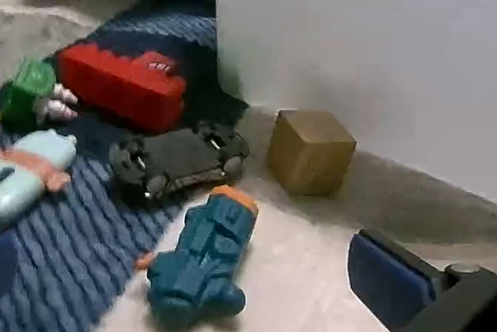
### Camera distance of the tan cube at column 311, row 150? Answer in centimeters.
I'd estimate 23.8 cm.

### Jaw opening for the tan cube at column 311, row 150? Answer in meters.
I'd put it at 0.038 m.

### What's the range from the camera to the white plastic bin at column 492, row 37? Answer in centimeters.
The depth is 20.6 cm.

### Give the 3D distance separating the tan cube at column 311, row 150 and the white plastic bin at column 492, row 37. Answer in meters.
0.094 m

